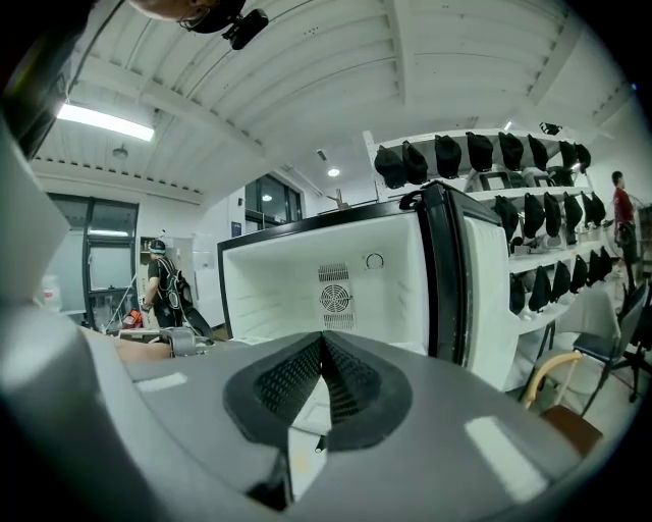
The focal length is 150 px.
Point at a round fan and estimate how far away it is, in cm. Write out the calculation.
Position in the image: (336, 298)
Opposite edges: (322, 292), (347, 305)
Span in pixels = √((347 - 322)² + (305 - 292)²) = 28 px
Real span ≈ 9.1 cm
Depth = focal length × real span / span in pixels = 150 × 9.1 / 28 = 48.8 cm
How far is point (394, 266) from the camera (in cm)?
42.0
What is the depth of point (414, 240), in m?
0.217
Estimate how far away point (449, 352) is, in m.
0.152
